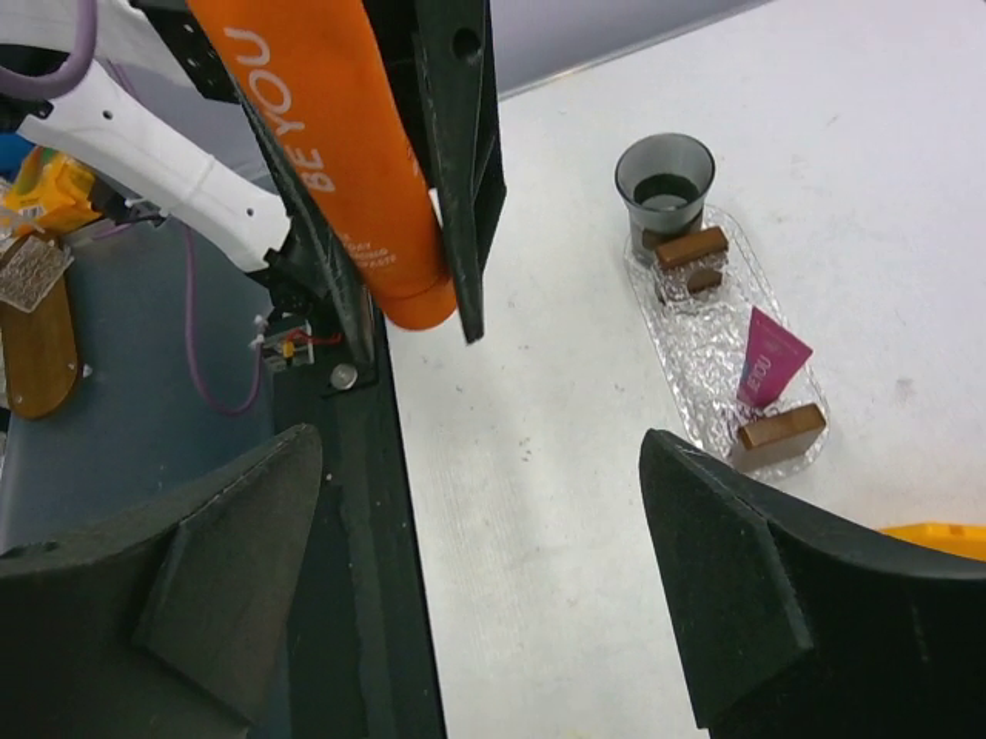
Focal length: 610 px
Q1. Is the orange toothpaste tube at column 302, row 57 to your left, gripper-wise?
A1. Yes

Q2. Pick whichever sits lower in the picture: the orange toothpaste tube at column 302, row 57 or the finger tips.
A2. The finger tips

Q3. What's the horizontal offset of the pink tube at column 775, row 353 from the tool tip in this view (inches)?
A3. Right 7.5 in

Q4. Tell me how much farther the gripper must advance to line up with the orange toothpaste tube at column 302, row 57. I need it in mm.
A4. 44 mm

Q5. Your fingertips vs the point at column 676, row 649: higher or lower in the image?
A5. Higher

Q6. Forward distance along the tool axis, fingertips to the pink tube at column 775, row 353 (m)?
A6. 0.182 m

